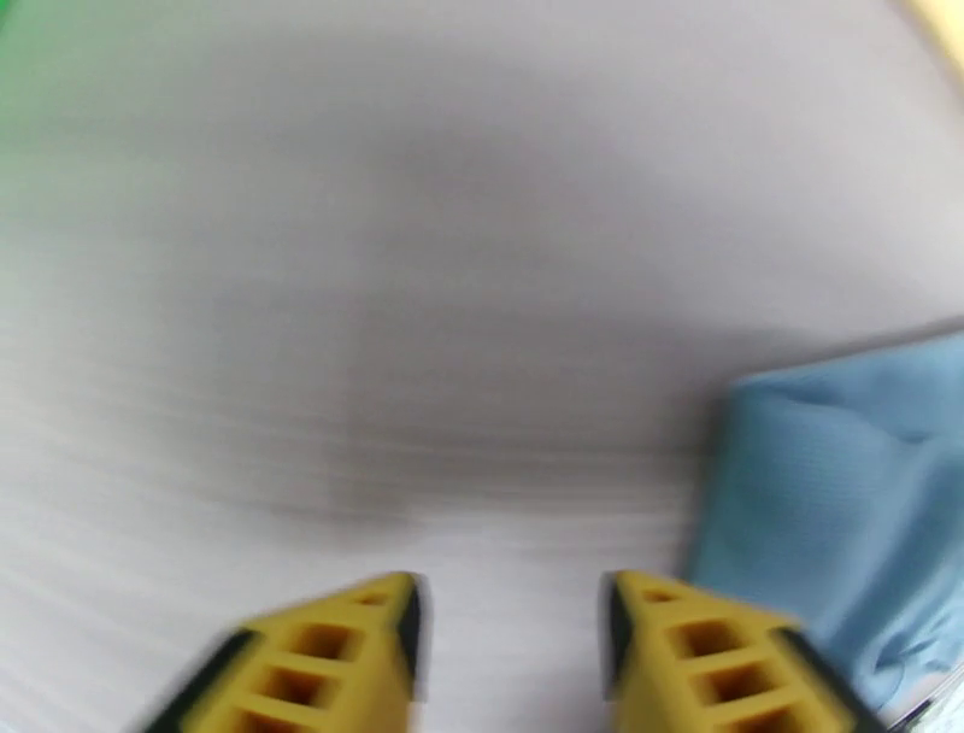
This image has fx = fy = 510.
Measure how far the blue cloth at (879,543) is from the gripper's fingertips. Report lengths in metres.
Answer: The gap from the gripper tips to the blue cloth at (879,543) is around 0.157 m.
